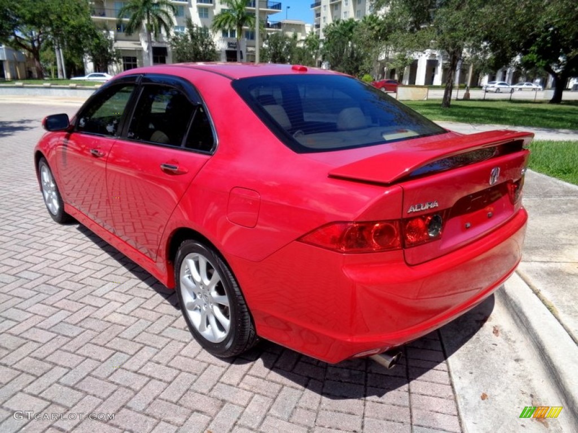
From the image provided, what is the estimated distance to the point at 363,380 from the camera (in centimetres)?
265

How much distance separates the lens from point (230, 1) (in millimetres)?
59500

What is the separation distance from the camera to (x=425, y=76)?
78438 millimetres

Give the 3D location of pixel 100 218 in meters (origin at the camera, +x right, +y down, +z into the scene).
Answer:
(-1.61, 0.02, 3.89)

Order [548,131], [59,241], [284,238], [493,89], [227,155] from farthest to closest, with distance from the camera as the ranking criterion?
[493,89] > [548,131] > [59,241] > [227,155] > [284,238]

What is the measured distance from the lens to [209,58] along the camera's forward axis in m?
60.6

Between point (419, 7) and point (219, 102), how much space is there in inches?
885

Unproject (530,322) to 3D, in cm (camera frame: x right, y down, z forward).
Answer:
(156, 69, 293)

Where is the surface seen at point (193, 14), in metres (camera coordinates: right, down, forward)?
(-15.34, -32.36, 72.94)

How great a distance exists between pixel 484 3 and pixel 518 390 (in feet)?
60.4

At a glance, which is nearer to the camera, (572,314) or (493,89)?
(572,314)

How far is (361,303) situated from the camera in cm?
195

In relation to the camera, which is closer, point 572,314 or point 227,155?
point 227,155

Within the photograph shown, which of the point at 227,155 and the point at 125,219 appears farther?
the point at 125,219

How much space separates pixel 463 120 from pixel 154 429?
16593 millimetres

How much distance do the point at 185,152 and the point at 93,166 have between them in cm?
137

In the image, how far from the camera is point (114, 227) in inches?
144

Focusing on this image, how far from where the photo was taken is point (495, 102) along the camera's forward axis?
99.0 feet

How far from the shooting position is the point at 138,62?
70.4 metres

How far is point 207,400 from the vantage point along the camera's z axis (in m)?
2.47

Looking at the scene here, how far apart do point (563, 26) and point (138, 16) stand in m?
56.4

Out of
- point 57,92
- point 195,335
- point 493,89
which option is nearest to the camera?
point 195,335

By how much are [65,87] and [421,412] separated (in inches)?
1209
